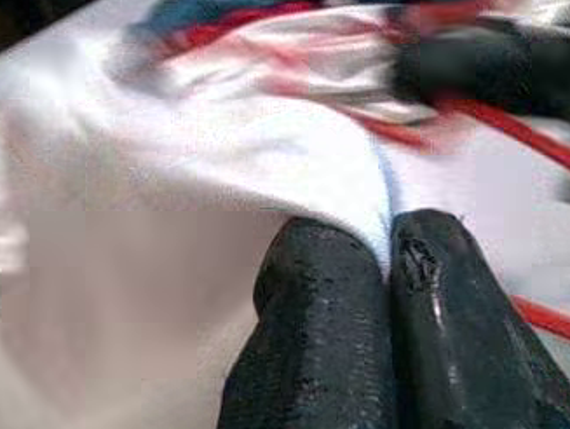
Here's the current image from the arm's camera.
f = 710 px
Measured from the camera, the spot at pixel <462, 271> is 7.4 centimeters away.
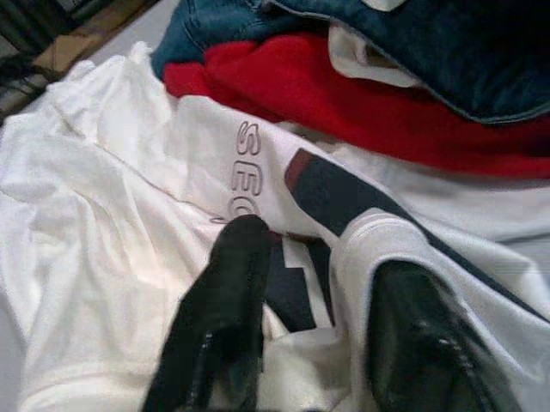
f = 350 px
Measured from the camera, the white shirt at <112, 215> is 21.4 centimeters away.
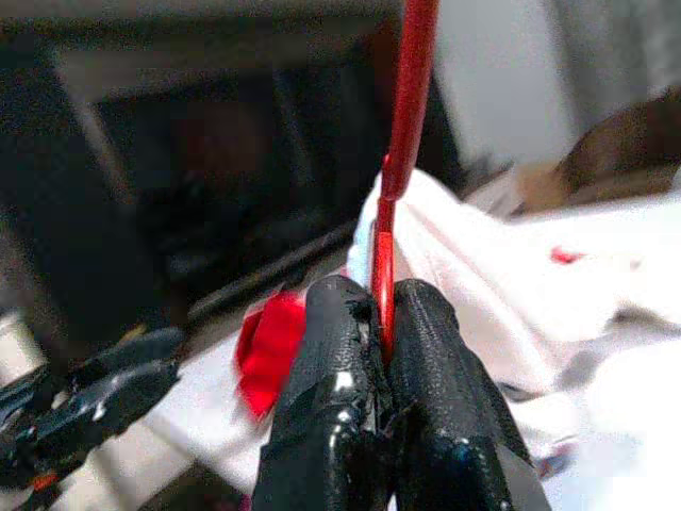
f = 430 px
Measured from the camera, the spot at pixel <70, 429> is 20.8 centimeters away.
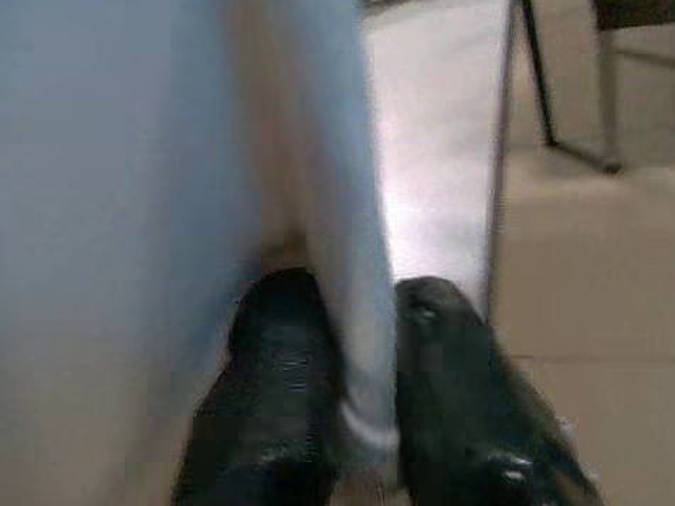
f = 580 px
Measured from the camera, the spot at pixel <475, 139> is 28.0 centimeters away.
